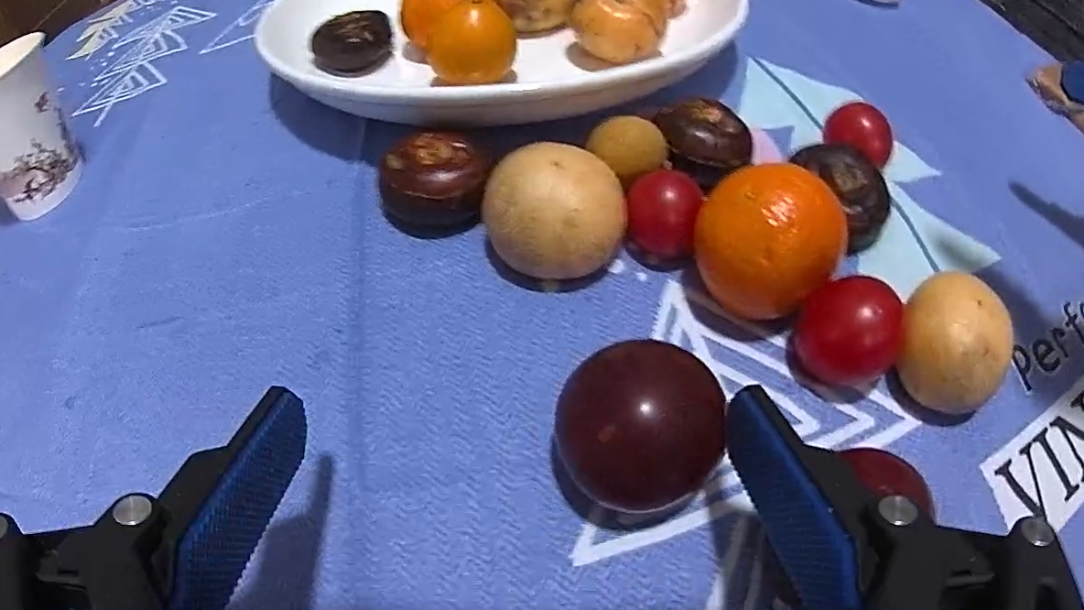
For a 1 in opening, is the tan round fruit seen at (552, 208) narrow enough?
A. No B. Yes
A

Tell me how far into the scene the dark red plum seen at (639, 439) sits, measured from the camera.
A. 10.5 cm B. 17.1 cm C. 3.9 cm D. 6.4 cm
A

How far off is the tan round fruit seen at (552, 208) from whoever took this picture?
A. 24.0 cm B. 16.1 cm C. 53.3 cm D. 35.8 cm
B

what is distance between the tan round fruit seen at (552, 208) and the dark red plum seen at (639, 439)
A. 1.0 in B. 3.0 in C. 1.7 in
B

